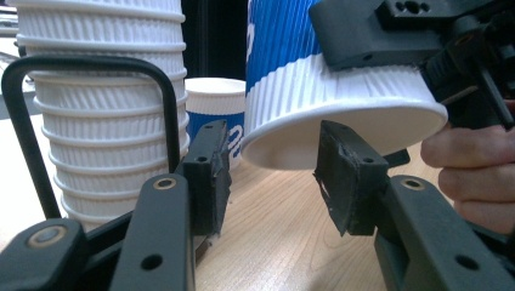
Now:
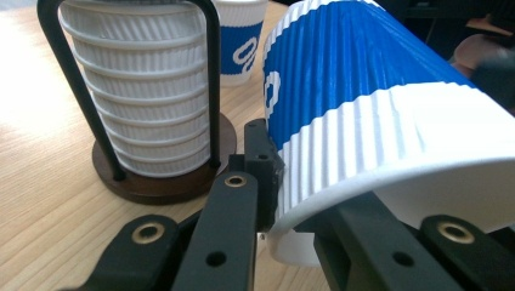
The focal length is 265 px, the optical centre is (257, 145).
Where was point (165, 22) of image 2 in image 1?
[122, 93]
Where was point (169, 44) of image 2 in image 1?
[125, 112]
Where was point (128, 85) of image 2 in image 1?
[83, 153]
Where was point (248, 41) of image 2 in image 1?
[233, 129]
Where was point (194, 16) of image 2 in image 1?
[154, 89]
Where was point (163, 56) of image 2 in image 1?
[119, 124]
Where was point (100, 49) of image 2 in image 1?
[59, 118]
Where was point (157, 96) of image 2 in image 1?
[112, 165]
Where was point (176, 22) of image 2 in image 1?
[134, 93]
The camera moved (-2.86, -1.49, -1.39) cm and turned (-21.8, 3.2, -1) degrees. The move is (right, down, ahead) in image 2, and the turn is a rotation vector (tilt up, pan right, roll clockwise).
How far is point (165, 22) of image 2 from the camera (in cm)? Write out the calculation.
Match in image 1: (122, 93)
Lens distortion: small
Corrected for the turn = (122, 93) rotated by (21.8, -3.2, 1) degrees = (79, -34)
Disparity in x = 79 − 165 = -86 px
Pixels from centre = 79 − 257 = -178 px
Depth = (focal length × move right − pixels from centre × move ahead) ÷ disparity = (265 × (-2.86) − (-178) × (-1.39)) ÷ (-86) = (-757.9 − 247.42) ÷ (-86) = -1005.32 ÷ (-86) = 11.7 cm
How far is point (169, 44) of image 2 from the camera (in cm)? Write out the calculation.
Match in image 1: (125, 112)
Lens distortion: small
Corrected for the turn = (125, 112) rotated by (21.8, -3.2, 1) degrees = (87, -8)
Disparity in x = 87 − 169 = -82 px
Pixels from centre = 87 − 257 = -170 px
Depth = (focal length × move right − pixels from centre × move ahead) ÷ disparity = (265 × (-2.86) − (-170) × (-1.39)) ÷ (-82) = (-757.9 − 236.3) ÷ (-82) = -994.2 ÷ (-82) = 12.1 cm
